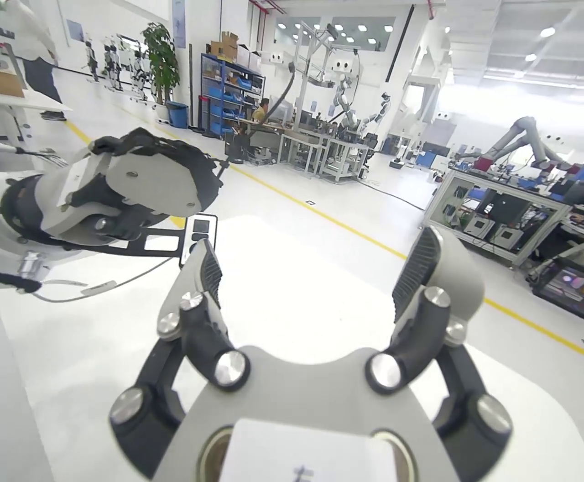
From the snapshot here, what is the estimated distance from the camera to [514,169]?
9.763 feet

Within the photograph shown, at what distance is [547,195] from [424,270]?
356.6 cm

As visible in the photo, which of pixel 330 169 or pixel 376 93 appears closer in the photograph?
pixel 330 169

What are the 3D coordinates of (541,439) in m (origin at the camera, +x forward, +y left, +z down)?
(0.367, -0.428, 0.396)

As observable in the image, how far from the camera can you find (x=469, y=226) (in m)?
2.76

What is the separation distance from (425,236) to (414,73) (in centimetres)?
722.0

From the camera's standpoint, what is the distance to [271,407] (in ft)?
0.16

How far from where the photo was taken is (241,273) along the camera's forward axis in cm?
54.4

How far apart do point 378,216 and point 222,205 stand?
219.3cm

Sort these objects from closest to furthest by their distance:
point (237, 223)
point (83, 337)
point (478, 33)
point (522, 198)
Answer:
point (83, 337) < point (237, 223) < point (522, 198) < point (478, 33)

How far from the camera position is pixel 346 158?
13.271 feet

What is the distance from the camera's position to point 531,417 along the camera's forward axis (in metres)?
0.40

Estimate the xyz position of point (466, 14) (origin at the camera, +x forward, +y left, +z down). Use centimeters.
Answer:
(382.4, -295.2, -398.1)

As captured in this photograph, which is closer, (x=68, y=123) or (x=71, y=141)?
(x=71, y=141)

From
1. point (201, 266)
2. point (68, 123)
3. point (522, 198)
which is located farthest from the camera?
point (68, 123)

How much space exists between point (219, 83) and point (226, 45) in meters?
0.68

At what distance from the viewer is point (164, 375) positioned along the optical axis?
67 mm

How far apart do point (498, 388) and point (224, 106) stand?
5.60 meters

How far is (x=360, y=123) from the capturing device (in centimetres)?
404.9

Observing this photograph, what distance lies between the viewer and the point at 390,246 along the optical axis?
238.1cm

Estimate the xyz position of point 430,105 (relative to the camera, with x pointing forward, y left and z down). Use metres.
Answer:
(5.488, -3.260, -3.242)

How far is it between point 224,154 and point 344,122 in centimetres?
238.7

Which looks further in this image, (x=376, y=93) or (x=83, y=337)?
(x=376, y=93)
